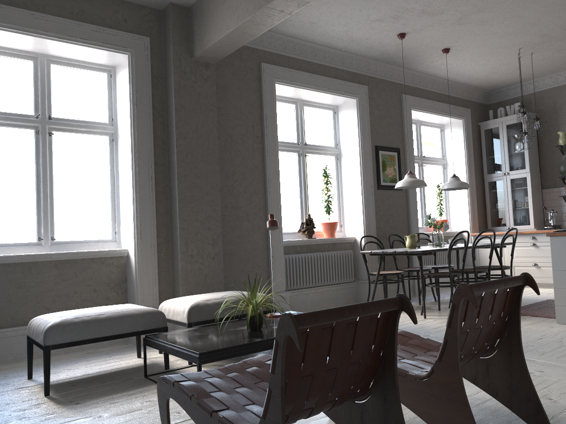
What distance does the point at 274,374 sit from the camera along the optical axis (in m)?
1.41

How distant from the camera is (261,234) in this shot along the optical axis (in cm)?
552

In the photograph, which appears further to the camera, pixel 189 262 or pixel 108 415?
pixel 189 262

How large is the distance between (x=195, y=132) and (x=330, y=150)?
2.39 m

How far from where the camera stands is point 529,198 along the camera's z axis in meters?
7.79

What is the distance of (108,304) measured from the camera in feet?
15.2

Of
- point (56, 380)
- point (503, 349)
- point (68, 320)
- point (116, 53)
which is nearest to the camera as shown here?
point (503, 349)

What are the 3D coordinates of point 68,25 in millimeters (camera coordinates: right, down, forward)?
(-2101, -1661, 4360)

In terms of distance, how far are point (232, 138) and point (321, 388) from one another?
412 cm

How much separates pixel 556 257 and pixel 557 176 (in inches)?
150

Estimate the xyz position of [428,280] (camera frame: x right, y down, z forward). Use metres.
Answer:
(1.95, 1.07, 7.66)

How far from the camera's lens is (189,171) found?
15.8ft

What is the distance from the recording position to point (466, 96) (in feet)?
27.4

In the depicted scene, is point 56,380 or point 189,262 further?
point 189,262

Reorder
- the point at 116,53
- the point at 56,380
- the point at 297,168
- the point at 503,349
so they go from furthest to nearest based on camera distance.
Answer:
the point at 297,168 > the point at 116,53 > the point at 56,380 > the point at 503,349

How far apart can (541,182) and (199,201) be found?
584 centimetres

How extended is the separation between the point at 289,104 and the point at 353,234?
6.41 feet

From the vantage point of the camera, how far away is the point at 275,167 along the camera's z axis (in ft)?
18.7

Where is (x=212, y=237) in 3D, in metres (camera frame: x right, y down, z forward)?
(-0.92, 0.25, 4.92)

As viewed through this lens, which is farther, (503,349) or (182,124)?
(182,124)

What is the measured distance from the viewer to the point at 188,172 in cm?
481

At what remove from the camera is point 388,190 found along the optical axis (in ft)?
22.7

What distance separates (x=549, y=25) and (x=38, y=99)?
5657 millimetres
